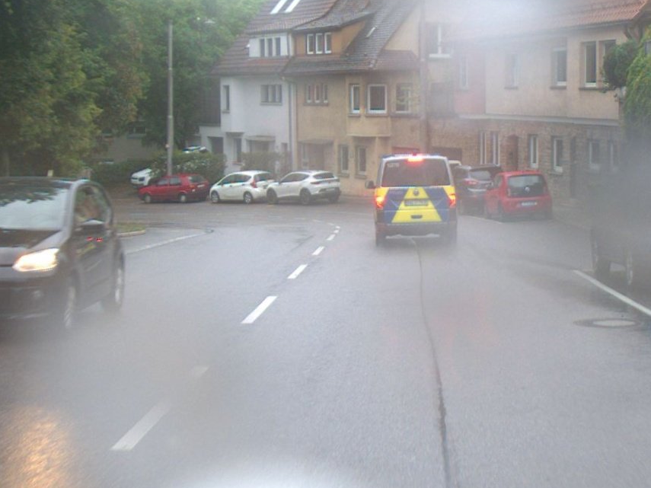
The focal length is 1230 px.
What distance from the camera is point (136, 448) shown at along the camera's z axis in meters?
7.08

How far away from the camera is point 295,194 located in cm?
5811

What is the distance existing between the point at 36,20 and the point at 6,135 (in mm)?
7540

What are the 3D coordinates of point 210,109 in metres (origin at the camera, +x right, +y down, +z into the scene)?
(-6.99, -7.82, 74.96)

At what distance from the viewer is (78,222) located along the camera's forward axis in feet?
41.3

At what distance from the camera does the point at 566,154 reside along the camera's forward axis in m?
43.0

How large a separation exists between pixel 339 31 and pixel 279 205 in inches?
356

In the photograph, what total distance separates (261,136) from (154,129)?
11.4m

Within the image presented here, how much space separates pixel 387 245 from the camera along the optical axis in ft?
88.3

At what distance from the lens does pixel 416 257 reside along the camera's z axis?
23.3 m

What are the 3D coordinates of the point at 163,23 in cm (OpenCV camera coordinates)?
(-997, -1294, 7563)

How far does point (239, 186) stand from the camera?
61.6m

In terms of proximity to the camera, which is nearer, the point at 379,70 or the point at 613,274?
the point at 613,274

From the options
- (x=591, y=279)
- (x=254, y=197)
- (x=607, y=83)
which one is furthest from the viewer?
(x=254, y=197)

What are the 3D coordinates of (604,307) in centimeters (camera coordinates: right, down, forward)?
(331, 71, 1450)

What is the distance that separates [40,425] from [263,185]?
53.2 m

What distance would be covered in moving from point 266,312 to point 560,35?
1155 inches

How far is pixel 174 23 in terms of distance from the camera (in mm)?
76114

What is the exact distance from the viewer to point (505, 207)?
124ft

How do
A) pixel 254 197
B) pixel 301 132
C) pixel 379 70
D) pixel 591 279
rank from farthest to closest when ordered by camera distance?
pixel 301 132 → pixel 254 197 → pixel 379 70 → pixel 591 279

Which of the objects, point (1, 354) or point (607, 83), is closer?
point (1, 354)

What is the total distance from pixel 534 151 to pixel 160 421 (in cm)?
3974
